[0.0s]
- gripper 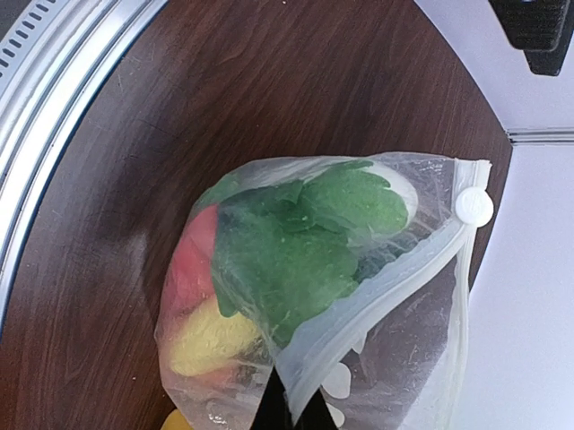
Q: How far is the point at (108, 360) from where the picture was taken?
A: Around 255 mm.
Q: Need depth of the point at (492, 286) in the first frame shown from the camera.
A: Around 539 mm.
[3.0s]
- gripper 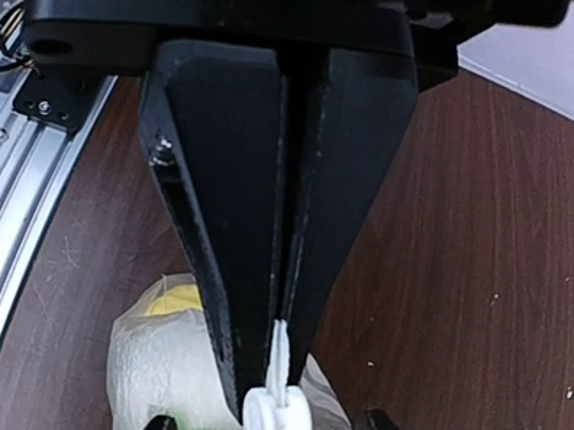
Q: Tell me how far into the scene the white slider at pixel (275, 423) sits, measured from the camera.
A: Around 88 mm.
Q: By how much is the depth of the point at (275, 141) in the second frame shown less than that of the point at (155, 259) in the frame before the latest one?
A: 190 mm.
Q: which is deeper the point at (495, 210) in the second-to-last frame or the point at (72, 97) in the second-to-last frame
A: The point at (495, 210) in the second-to-last frame.
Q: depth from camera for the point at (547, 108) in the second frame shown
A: Around 578 mm.
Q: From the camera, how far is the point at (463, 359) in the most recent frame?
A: Around 420 mm.
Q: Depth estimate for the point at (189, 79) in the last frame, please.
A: Around 75 mm.
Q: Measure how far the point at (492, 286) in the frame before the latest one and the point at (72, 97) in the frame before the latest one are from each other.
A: Around 756 mm.
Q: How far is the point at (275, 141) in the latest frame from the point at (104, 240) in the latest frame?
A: Around 331 mm.
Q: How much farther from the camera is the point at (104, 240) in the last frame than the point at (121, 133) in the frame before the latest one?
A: 134 mm.
